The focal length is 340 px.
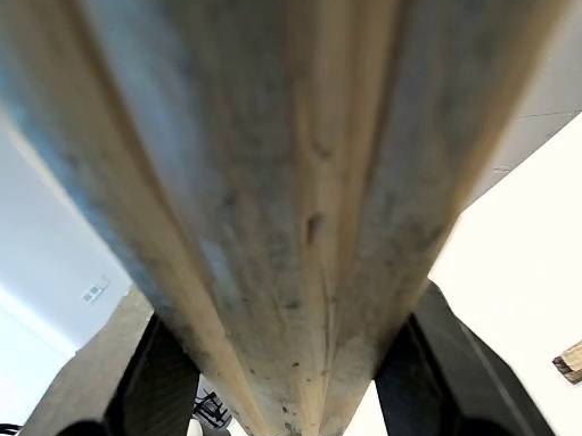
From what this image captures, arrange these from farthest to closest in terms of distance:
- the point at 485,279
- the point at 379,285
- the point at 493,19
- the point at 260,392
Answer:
1. the point at 485,279
2. the point at 260,392
3. the point at 379,285
4. the point at 493,19

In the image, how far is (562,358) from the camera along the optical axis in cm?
32.0

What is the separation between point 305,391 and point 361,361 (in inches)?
0.67

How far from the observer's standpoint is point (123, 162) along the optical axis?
4.1 cm

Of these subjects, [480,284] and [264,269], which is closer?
[264,269]

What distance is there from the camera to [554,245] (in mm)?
447

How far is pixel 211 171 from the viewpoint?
0.041 m

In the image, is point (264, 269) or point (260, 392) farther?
point (260, 392)

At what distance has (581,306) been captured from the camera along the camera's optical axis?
1.164 feet

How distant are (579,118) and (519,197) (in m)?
0.194

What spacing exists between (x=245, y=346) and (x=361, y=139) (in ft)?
0.143

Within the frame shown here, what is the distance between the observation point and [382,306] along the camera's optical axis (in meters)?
0.058

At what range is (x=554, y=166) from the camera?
1.877ft

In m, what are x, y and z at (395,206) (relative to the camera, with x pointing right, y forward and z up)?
(0.014, 0.046, 0.001)

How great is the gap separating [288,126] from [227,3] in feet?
0.040

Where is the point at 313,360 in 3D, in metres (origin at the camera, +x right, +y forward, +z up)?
(0.005, 0.066, -0.028)

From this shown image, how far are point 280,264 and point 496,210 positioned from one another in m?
0.655

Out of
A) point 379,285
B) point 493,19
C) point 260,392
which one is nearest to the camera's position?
point 493,19

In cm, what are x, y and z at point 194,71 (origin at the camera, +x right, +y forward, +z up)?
(-1.0, 3.5, 1.4)

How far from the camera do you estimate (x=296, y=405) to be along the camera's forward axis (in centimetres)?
8.4

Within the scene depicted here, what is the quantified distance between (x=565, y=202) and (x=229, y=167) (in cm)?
59.6

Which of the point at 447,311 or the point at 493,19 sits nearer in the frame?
the point at 493,19

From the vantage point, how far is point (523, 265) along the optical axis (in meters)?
0.458
